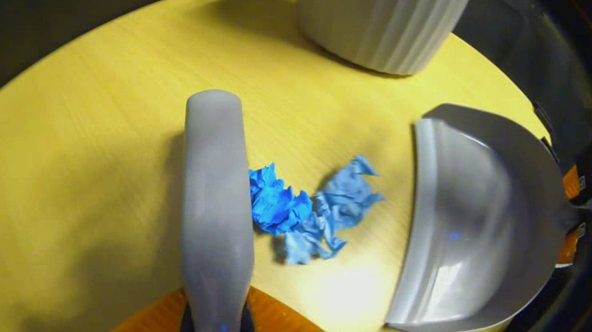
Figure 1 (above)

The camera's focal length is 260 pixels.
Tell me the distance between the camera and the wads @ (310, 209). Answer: The z-distance from the camera to the wads @ (310, 209) is 165 mm.
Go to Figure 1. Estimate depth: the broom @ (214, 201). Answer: Looking through the camera, the broom @ (214, 201) is about 110 mm away.
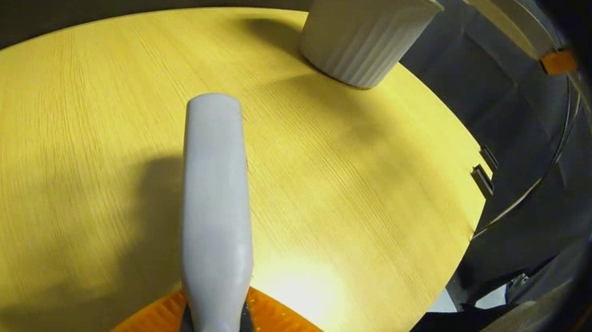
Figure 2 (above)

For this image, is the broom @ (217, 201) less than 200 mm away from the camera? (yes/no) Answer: yes
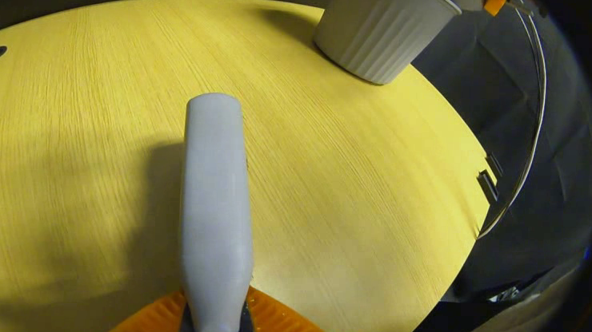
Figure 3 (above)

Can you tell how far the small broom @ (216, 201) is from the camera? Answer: In this image, the depth of the small broom @ (216, 201) is roughly 110 mm.
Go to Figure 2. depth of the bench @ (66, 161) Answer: The bench @ (66, 161) has a depth from the camera of 165 mm.
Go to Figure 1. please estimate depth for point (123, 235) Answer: Seen from the camera, point (123, 235) lies at a depth of 143 mm.
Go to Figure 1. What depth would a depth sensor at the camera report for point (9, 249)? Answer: Point (9, 249) is at a depth of 100 mm.
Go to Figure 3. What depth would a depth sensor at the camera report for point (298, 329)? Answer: The scene depth at point (298, 329) is 94 mm.
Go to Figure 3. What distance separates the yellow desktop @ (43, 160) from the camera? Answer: The camera is separated from the yellow desktop @ (43, 160) by 129 mm.
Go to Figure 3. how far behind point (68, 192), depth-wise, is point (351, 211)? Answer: The camera's distance to point (351, 211) is greater than its distance to point (68, 192) by 121 mm.
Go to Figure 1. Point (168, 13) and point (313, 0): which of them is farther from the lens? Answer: Out of point (168, 13) and point (313, 0), the one further from the camera is point (168, 13).
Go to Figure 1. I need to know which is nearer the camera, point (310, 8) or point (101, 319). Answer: Point (310, 8) and point (101, 319) differ in depth, and the closer of them is point (101, 319).
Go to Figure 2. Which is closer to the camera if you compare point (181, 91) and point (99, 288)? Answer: Between point (181, 91) and point (99, 288), the lens is nearest to point (99, 288).
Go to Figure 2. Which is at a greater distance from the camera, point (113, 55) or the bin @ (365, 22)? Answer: From the camera's viewpoint, the farther of point (113, 55) and the bin @ (365, 22) is the bin @ (365, 22).
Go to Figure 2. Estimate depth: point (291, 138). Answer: Seen from the camera, point (291, 138) lies at a depth of 301 mm.
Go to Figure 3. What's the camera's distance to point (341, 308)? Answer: As far as I can tell, point (341, 308) is 194 mm from the camera.
